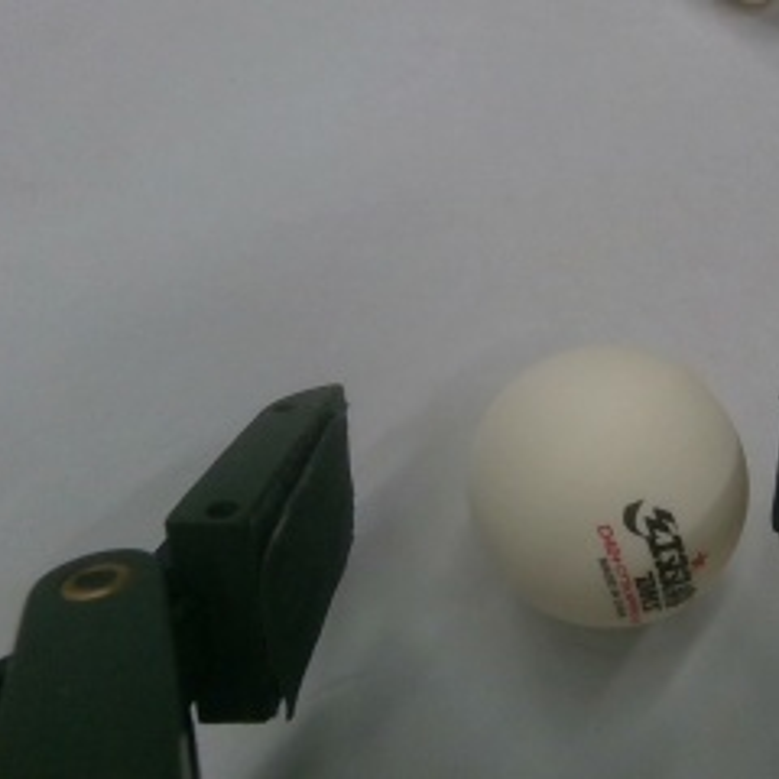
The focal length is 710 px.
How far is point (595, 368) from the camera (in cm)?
8.2
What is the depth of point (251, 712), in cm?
6.3
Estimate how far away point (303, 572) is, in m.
0.072
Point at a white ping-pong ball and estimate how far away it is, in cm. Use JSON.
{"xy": [608, 485], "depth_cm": 7.4}
